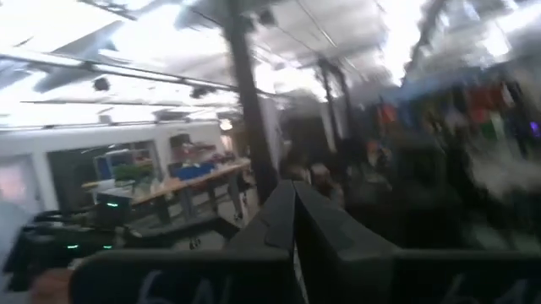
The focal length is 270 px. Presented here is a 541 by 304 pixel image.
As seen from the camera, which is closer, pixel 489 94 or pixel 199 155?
pixel 489 94

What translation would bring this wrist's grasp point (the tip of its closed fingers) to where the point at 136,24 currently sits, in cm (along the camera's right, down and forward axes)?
(-138.5, -132.4, 271.1)

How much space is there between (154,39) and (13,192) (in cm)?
248.4

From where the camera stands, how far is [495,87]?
3418 millimetres

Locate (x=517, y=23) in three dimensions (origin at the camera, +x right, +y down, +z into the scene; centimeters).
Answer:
(313.3, -161.0, 343.8)

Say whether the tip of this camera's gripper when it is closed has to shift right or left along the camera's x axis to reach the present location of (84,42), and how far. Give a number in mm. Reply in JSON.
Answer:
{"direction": "left", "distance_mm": 1983}

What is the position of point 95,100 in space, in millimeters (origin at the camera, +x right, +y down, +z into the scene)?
(-2484, -726, 3886)

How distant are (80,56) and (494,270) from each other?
3916 mm

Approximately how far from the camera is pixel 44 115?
3.590 metres

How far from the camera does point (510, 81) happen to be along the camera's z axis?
11.052 ft

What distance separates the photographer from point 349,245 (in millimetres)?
60

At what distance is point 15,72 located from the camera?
9.927ft

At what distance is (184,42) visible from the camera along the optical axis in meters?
3.218

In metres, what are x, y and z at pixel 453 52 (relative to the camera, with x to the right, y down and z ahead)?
(2.518, -1.342, 3.716)

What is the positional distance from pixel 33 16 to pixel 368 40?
388.8 centimetres

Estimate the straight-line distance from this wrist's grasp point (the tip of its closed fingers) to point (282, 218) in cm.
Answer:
3.6

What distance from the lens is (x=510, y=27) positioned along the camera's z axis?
3484mm

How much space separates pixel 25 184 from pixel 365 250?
445.1 cm

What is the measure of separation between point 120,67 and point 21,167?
171.8 centimetres

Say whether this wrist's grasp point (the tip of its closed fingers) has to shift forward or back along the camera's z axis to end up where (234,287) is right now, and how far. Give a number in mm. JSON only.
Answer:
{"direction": "back", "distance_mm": 74}

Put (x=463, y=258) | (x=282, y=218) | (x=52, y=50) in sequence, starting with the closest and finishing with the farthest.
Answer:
(x=463, y=258), (x=282, y=218), (x=52, y=50)

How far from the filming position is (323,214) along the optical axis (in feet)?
0.247

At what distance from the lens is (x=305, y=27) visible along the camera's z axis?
11.513ft

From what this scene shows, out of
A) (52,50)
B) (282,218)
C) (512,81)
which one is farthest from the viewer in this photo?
(512,81)

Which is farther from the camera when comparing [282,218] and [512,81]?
[512,81]

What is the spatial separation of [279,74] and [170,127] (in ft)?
6.312

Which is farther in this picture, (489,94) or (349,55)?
(349,55)
